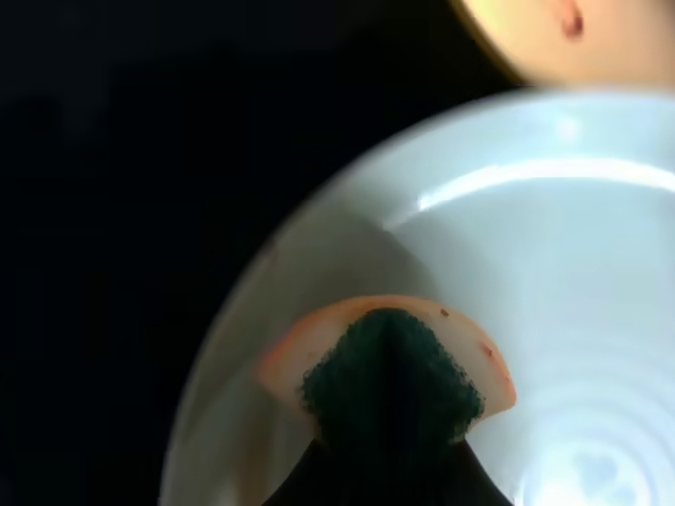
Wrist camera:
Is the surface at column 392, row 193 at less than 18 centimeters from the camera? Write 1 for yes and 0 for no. 1
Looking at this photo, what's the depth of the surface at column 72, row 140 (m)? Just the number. 0.119
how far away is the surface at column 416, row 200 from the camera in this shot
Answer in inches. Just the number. 4.4
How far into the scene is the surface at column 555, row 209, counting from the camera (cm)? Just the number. 11.1
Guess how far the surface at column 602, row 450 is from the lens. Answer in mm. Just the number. 108
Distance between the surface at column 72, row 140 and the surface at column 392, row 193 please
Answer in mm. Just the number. 78
